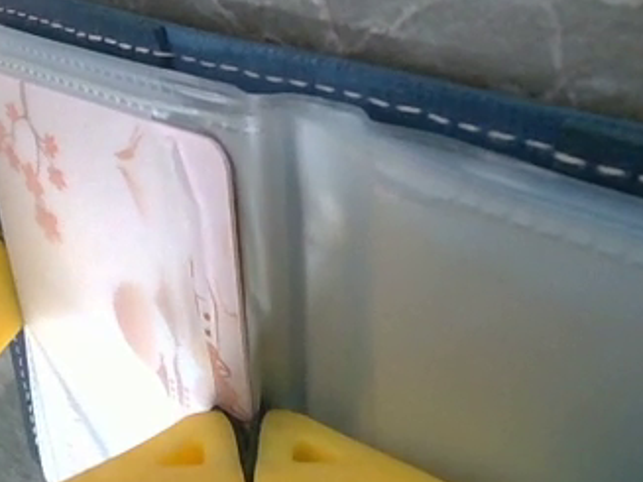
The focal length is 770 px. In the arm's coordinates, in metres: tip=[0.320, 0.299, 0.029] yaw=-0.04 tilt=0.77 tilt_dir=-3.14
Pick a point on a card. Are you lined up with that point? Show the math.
Card: pixel (113, 197)
Going straight down, the gripper lands at: (276, 436)
Offset right in the image: about -0.027 m
Offset up in the image: about 0.025 m
Image right, in the arm's axes = (cos(yaw), sin(yaw)) = (cos(-0.04), sin(-0.04)) = (0.999, -0.040)
Image up, in the arm's axes = (-sin(yaw), cos(yaw)) = (0.040, 0.999)
Move = offset right * image right + offset up * image up = -0.027 * (0.999, -0.040) + 0.025 * (0.040, 0.999) = (-0.026, 0.026) m
Goal = tip + move = (0.320, 0.299) + (-0.026, 0.026) = (0.294, 0.325) m
Length of the move = sqrt((-0.026)^2 + 0.026^2) = 0.037 m
Lined up (within 0.02 m)? 0.037 >= 0.02, so no
